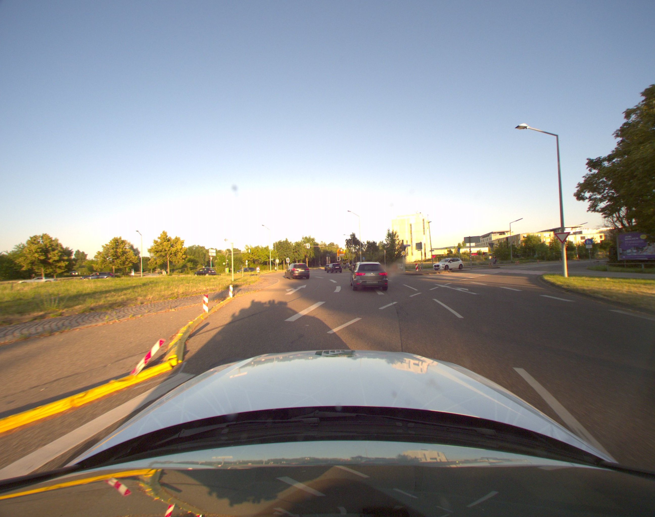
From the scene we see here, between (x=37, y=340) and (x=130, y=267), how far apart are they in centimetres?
6999

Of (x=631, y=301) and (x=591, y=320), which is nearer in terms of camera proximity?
(x=591, y=320)

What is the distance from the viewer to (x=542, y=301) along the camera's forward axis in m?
8.14

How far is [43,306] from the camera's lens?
7.67m

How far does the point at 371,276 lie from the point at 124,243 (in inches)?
2856

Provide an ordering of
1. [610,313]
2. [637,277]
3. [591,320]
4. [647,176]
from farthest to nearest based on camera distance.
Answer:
1. [637,277]
2. [647,176]
3. [610,313]
4. [591,320]

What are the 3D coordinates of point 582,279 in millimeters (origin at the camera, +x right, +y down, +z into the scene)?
(14046, 1254, 13727)

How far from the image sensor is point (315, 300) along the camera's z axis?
360 inches

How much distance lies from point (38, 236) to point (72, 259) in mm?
9481

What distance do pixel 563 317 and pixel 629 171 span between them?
10.4 metres

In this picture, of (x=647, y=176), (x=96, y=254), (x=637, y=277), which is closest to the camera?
(x=647, y=176)

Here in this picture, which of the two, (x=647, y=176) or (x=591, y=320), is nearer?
(x=591, y=320)

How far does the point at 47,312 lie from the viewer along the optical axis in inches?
272

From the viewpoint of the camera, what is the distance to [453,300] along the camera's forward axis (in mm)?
8669

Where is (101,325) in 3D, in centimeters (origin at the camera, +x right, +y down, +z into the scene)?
(-570, 166, 606)

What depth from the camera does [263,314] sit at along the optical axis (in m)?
7.01

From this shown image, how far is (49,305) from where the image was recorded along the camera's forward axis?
716cm

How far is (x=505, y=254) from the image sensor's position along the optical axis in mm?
60871

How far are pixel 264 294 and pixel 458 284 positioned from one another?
34.9 ft

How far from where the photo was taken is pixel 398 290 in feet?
38.7

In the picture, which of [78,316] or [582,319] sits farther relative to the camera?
[78,316]

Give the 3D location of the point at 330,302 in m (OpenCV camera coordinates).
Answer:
(-0.07, 1.59, 8.74)

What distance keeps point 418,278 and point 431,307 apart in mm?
12434
